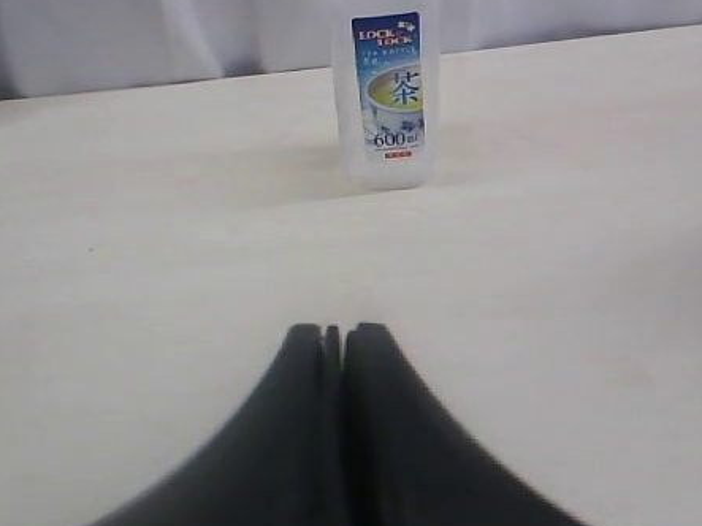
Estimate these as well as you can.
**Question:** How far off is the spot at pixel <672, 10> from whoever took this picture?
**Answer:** About 0.675 m

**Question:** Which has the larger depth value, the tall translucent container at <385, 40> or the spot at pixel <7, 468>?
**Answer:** The tall translucent container at <385, 40>

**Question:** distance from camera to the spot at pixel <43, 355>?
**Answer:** About 0.398 m

